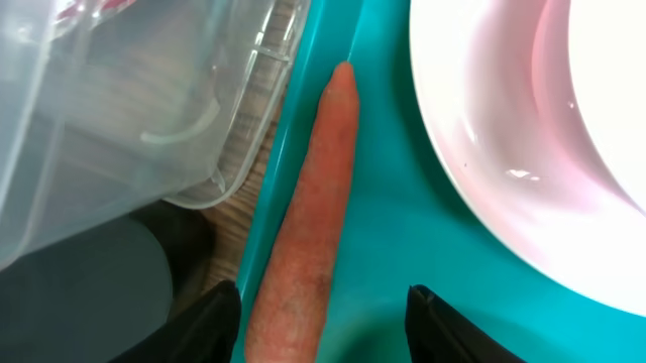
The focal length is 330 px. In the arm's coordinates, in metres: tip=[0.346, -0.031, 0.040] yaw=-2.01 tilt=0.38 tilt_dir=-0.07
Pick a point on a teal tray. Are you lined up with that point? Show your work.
Teal tray: pixel (416, 241)
Spot straight below the gripper: (330, 268)
Gap right in the image ≈ 0.032 m
Gap up in the image ≈ 0.006 m
Image right, in the arm's axes = (cos(yaw), sin(yaw)) = (cos(-2.01), sin(-2.01)) = (-0.425, -0.905)
Image up, in the arm's axes = (-sin(yaw), cos(yaw)) = (0.905, -0.425)
Move = gap right × image right + gap up × image up = 0.032 × (-0.425, -0.905) + 0.006 × (0.905, -0.425) = (-0.008, -0.032) m
Goal = tip + move = (0.346, -0.031) + (-0.008, -0.032) = (0.338, -0.063) m
Length of the move = √((-0.008)² + (-0.032)²) = 0.033 m
Lined up (within 0.02 m)? 0.033 ≥ 0.02, so no
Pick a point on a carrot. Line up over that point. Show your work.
Carrot: pixel (290, 308)
Spot straight below the gripper: (330, 268)
Gap right in the image ≈ -0.014 m
Gap up in the image ≈ -0.013 m
Image right, in the arm's axes = (cos(yaw), sin(yaw)) = (cos(-2.01), sin(-2.01)) = (-0.425, -0.905)
Image up, in the arm's axes = (-sin(yaw), cos(yaw)) = (0.905, -0.425)
Move = gap right × image right + gap up × image up = -0.014 × (-0.425, -0.905) + (-0.013) × (0.905, -0.425) = (-0.006, 0.018) m
Goal = tip + move = (0.346, -0.031) + (-0.006, 0.018) = (0.340, -0.013) m
Length of the move = √((-0.006)² + 0.018²) = 0.019 m
Lined up already (within 0.02 m)? 0.019 < 0.02, so yes
